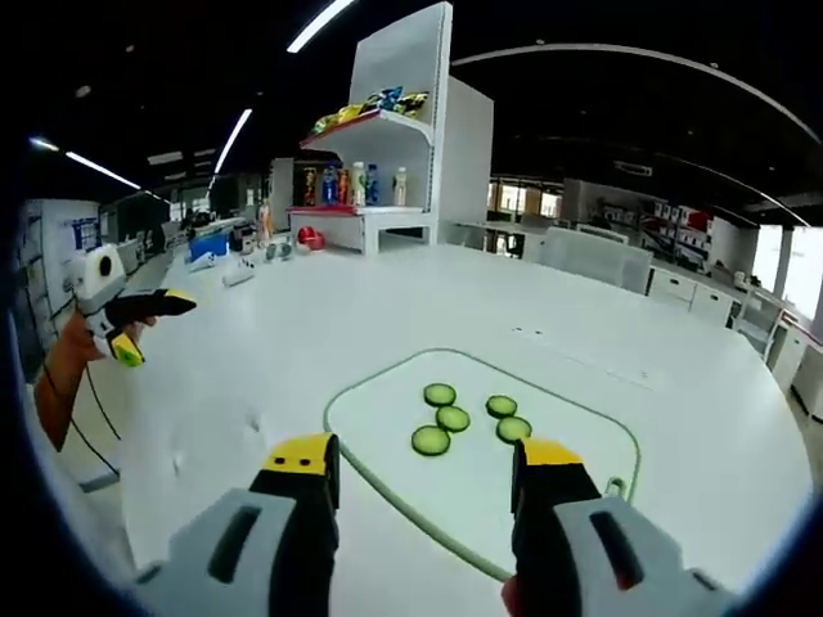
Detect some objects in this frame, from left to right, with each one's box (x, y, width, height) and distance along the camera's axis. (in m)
- blue box: [189, 234, 39, 27], 0.929 m
- red ball: [297, 226, 21, 20], 0.902 m
- white display shelf: [301, 111, 132, 47], 0.862 m
- red ball: [306, 233, 19, 18], 0.947 m
- snack bag: [310, 113, 28, 22], 1.056 m
- white cutting board: [325, 350, 314, 230], 0.163 m
- snack bag: [337, 104, 27, 19], 0.948 m
- snack bag: [361, 86, 41, 27], 0.803 m
- snack bag: [393, 93, 35, 25], 0.903 m
- green cucumber slice: [412, 425, 38, 31], 0.212 m
- green cucumber slice: [423, 383, 34, 24], 0.268 m
- green cucumber slice: [436, 406, 35, 27], 0.237 m
- green cucumber slice: [486, 395, 32, 24], 0.254 m
- green cucumber slice: [496, 416, 36, 29], 0.223 m
- white chair: [540, 228, 112, 66], 0.854 m

